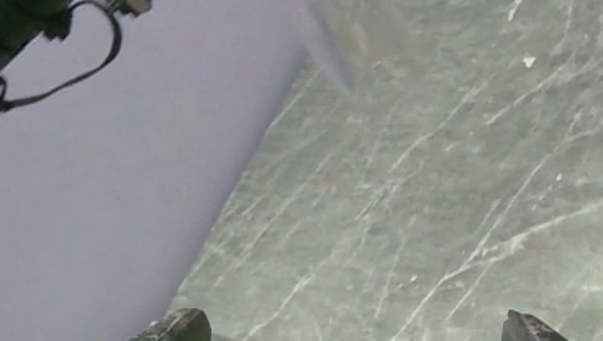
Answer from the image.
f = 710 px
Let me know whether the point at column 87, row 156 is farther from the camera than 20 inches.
Yes
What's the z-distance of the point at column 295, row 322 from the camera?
About 65.0 centimeters from the camera.
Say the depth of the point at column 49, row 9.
It's roughly 34.4 centimeters from the lens.
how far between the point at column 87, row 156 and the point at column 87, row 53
Around 10.3 centimeters.
